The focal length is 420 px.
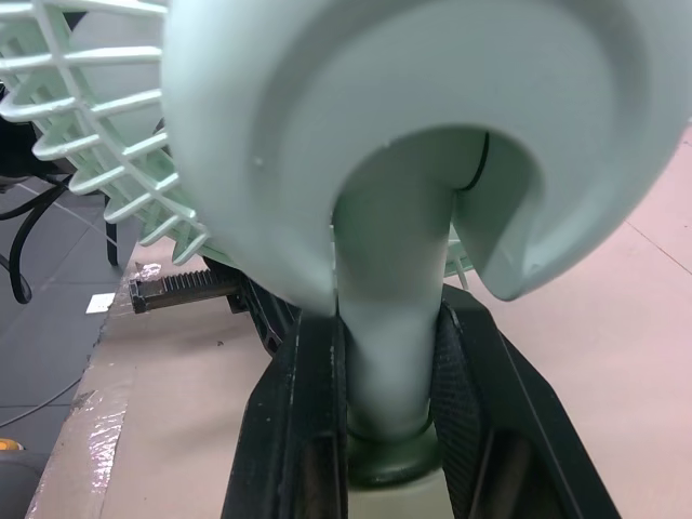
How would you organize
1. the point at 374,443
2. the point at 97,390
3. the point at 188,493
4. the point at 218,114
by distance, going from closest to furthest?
1. the point at 218,114
2. the point at 374,443
3. the point at 188,493
4. the point at 97,390

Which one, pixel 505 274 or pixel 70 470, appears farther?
pixel 70 470

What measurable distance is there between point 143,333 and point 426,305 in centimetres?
22.5

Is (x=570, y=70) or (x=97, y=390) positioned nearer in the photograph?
(x=570, y=70)

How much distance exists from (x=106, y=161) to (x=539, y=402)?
80mm

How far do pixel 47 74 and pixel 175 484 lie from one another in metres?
0.173

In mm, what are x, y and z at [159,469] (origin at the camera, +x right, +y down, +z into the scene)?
(-82, 92, 187)

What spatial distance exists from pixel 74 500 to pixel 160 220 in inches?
6.48

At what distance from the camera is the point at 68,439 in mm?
200

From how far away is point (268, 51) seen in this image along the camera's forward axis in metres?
0.045

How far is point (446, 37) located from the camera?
0.046 metres

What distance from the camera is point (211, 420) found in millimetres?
205

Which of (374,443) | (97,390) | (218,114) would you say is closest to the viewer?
(218,114)

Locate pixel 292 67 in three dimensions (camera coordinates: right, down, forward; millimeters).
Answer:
(-6, -21, 46)

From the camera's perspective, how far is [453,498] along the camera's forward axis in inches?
2.75

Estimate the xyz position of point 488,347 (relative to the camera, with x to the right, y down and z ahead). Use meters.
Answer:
(0.023, 0.013, 0.067)

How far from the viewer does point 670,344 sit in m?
0.233

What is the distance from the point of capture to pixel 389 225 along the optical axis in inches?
2.43

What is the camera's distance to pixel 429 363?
80 millimetres

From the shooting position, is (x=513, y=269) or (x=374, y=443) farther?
(x=374, y=443)

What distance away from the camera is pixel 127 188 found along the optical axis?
77 mm

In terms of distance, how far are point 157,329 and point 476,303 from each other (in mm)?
225

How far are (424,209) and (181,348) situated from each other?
0.706ft
